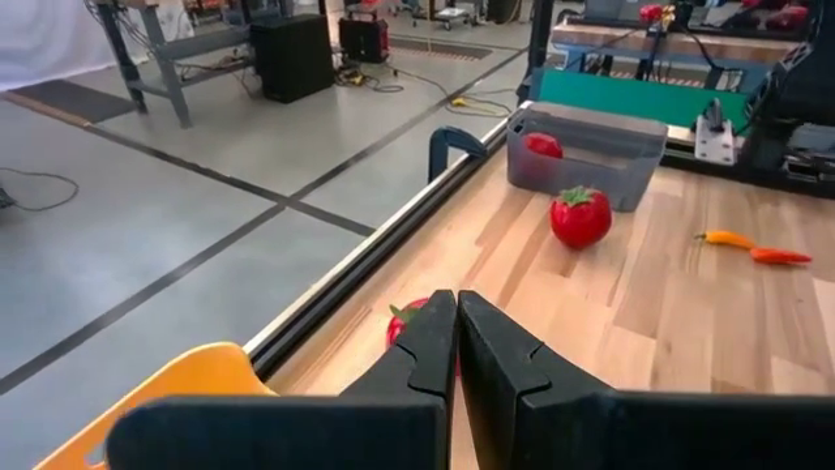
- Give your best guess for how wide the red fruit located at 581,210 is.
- ~6.3 centimetres.
